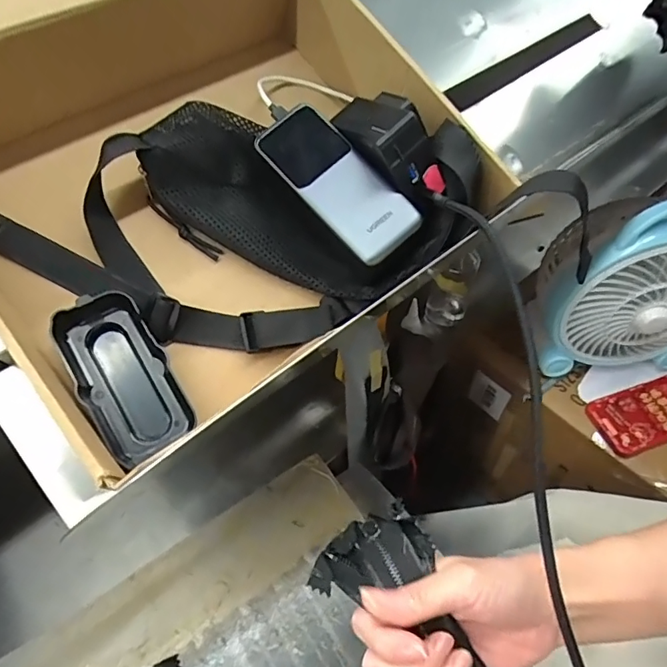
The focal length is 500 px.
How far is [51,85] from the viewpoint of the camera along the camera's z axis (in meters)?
0.479

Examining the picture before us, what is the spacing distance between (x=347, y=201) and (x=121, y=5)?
0.296m

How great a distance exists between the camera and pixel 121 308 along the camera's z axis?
0.329 meters

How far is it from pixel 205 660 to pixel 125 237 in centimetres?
36.6

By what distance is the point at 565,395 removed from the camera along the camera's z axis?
669mm

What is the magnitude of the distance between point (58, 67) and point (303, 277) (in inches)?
13.14

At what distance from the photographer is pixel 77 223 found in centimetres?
34.8

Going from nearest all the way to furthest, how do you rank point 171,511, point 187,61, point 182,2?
1. point 182,2
2. point 187,61
3. point 171,511

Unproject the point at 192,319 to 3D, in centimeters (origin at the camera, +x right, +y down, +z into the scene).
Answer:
(-9.8, -1.0, 34.6)

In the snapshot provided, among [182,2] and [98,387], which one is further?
[182,2]

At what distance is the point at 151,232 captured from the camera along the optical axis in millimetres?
367

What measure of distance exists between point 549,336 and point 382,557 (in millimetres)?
459

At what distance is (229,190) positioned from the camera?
379 millimetres

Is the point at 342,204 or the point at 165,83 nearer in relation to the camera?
the point at 342,204

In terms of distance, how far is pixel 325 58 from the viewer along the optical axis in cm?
43.3

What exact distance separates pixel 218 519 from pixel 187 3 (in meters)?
0.482

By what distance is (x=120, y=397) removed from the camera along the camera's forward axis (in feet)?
1.056

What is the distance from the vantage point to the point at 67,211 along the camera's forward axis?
35.0cm

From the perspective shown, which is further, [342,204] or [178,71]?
[178,71]

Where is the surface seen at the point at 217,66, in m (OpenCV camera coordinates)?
(-0.112, -0.258, 0.481)

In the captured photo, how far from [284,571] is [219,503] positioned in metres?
0.278

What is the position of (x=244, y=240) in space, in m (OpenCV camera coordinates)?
(-0.065, -0.068, 0.364)

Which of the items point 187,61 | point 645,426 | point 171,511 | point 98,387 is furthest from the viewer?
point 171,511
